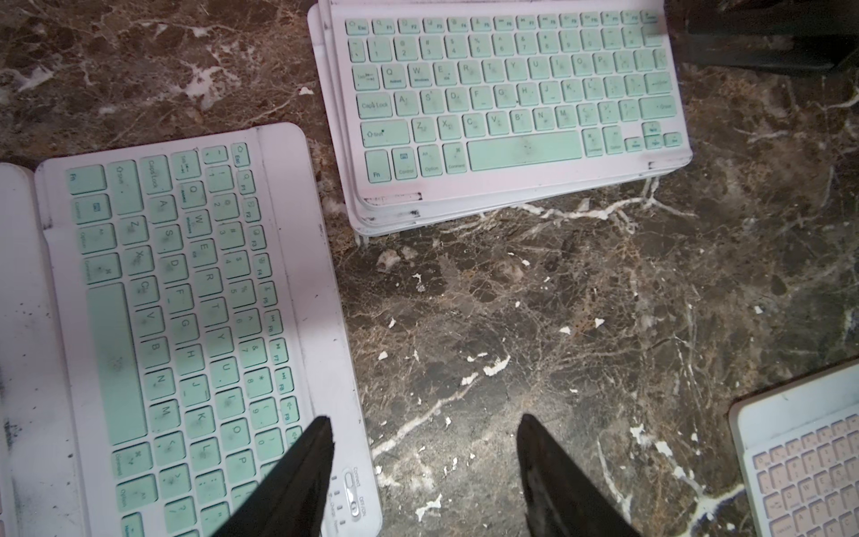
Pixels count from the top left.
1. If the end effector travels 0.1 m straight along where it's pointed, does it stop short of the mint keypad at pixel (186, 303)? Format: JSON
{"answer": false}
